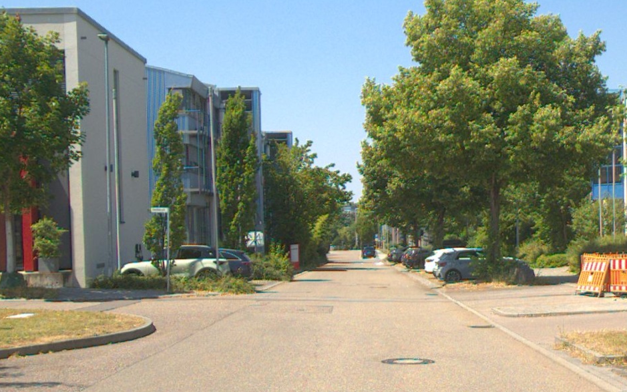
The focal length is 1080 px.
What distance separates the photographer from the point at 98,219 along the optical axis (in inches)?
1668

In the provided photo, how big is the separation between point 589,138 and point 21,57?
63.8 ft

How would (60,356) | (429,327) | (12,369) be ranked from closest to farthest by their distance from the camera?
(12,369) < (60,356) < (429,327)

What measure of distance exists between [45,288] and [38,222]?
2.71 m

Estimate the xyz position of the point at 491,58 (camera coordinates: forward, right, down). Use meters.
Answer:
(40.04, 6.62, -4.91)

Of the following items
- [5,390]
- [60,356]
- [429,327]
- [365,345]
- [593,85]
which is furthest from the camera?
[593,85]

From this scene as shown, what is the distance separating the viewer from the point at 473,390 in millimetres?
12520

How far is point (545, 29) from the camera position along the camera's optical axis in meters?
41.4

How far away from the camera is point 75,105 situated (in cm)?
3666

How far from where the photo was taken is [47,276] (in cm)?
3914

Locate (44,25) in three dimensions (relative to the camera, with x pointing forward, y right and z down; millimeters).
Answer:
(40622, -9657, -5830)

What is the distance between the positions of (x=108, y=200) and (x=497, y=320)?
23784mm

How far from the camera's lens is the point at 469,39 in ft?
134

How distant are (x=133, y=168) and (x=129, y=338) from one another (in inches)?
1213

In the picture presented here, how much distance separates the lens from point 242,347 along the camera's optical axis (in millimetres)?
18644

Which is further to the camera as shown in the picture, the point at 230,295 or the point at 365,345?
the point at 230,295

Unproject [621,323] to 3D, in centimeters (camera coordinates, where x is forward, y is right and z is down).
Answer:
(2114, 618, 243)

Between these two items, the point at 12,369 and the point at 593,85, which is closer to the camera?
the point at 12,369

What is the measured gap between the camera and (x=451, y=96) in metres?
38.4

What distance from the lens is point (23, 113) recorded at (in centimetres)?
3522

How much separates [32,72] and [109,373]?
74.2ft

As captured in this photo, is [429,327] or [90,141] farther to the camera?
[90,141]

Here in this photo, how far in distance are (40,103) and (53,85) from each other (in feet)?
5.48
